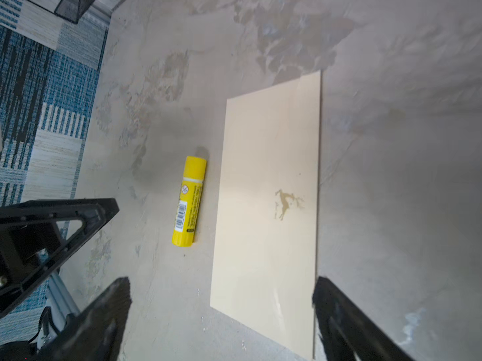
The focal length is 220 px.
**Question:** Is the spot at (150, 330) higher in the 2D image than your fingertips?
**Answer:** No.

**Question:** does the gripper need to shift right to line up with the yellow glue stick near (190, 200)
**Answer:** No.

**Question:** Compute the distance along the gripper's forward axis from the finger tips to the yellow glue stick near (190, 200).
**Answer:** It's 6.1 in.

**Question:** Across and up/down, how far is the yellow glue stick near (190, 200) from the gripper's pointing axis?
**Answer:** Go 1.4 in left and 2.5 in down.

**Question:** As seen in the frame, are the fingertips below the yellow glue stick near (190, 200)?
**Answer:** Yes.

